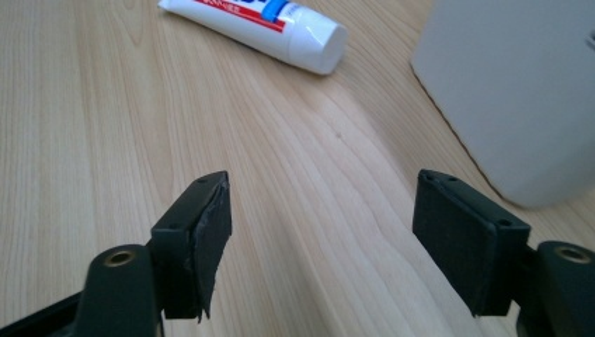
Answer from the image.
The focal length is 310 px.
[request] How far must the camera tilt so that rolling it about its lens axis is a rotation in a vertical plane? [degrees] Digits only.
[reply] 60
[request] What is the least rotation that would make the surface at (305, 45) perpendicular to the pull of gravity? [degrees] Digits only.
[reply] 67
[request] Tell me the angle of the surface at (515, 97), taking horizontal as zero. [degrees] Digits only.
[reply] 87
